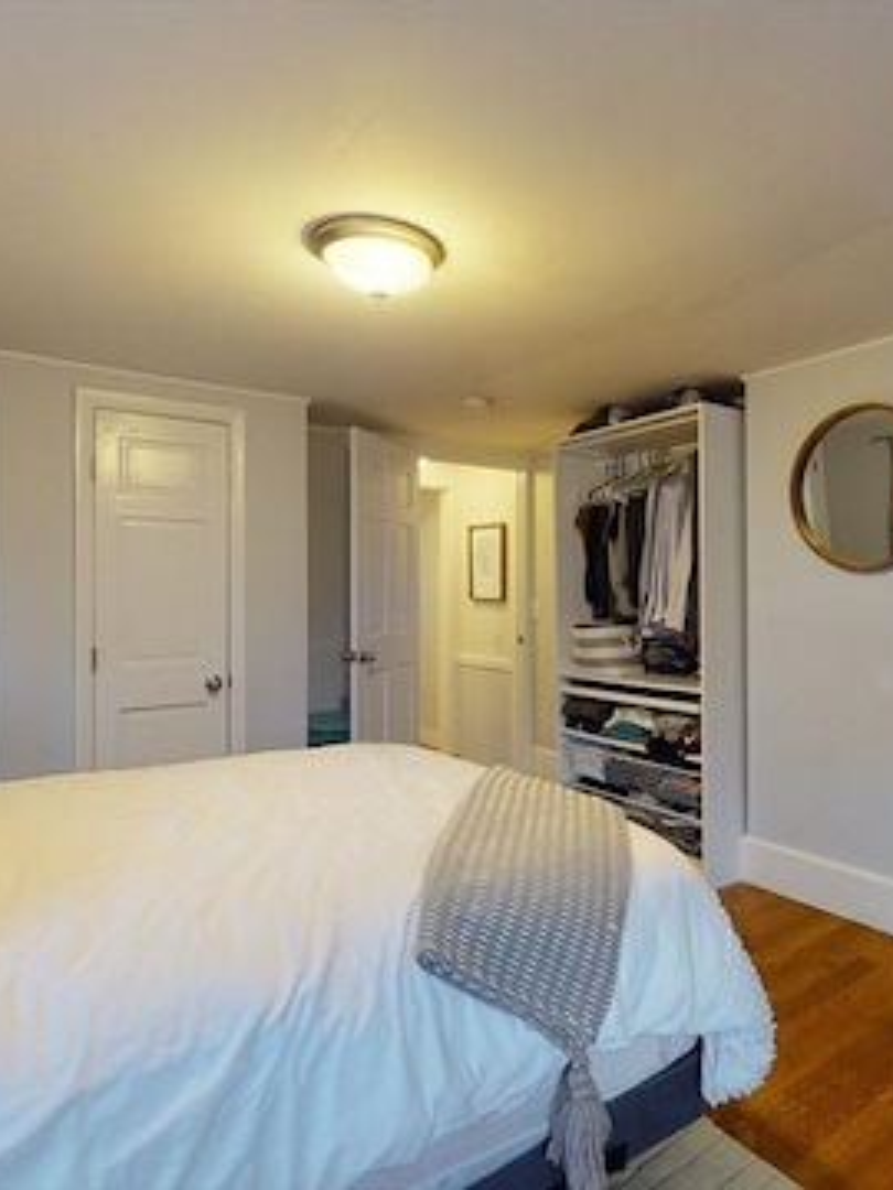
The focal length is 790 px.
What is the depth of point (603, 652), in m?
3.79
